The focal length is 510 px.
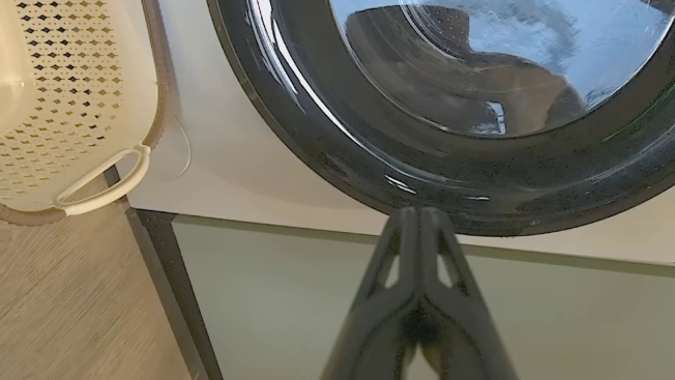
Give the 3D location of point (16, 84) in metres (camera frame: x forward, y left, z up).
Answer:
(0.549, 0.322, 0.107)

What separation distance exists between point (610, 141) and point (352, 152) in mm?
240

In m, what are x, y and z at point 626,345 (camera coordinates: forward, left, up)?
(0.585, -0.351, -0.193)

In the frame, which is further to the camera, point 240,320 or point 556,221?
point 240,320

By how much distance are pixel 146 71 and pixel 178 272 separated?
337 millimetres

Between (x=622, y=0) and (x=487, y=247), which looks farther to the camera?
(x=487, y=247)

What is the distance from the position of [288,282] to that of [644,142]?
469 millimetres

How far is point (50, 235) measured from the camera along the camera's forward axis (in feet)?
2.050

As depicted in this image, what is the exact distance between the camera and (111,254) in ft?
2.387

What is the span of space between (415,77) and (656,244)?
30.8 centimetres

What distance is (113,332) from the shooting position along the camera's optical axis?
755 mm

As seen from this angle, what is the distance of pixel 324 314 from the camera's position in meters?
0.716

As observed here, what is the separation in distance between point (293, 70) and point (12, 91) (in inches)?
11.55

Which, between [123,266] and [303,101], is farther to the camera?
[123,266]

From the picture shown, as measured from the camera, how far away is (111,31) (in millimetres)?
527

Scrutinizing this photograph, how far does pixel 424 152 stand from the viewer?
48.5cm

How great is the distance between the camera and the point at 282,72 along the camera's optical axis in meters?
0.470

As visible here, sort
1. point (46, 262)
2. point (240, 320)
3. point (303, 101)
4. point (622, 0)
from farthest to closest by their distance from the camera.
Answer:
point (240, 320)
point (46, 262)
point (303, 101)
point (622, 0)

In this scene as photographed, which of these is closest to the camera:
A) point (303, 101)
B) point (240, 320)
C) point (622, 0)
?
point (622, 0)

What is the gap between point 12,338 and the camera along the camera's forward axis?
1.962ft

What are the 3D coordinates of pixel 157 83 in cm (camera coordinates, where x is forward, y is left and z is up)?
(54.2, 18.2, 10.9)

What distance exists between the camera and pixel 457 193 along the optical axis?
489 millimetres

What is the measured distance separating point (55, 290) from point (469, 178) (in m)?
0.493
